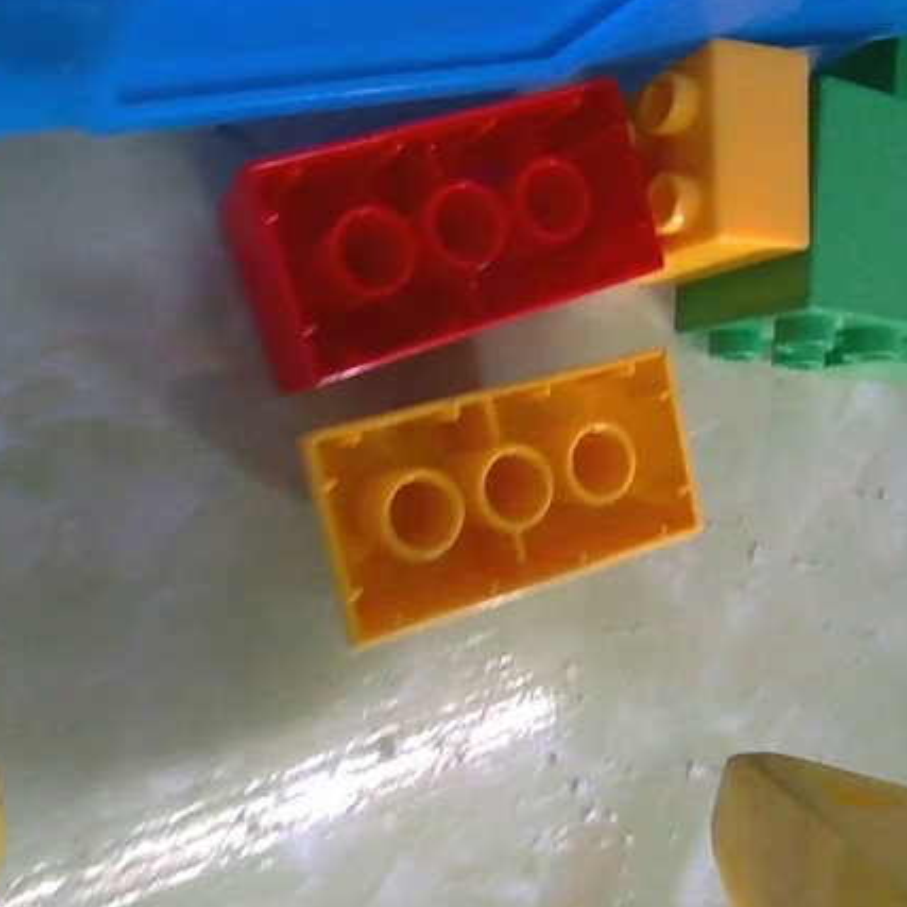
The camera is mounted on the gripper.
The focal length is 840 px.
> If you cut the photo vertically between the yellow lego located at column 466, row 502 and the green lego located at column 859, row 300, would the green lego located at column 859, row 300 be on the right-hand piece?
Yes
> If the yellow lego located at column 466, row 502 is to end up where the green lego located at column 859, row 300 is now, must it go right or left in the camera view?
Right
> Scanning this photo from bottom to top, which of the green lego located at column 859, row 300 or the yellow lego located at column 466, row 502 do you reach last?
The green lego
> If rows were numbered upward starting from the bottom edge, which of the yellow lego located at column 466, row 502 or the red lego located at column 391, row 243 would be in a higher-numbered row?
The red lego
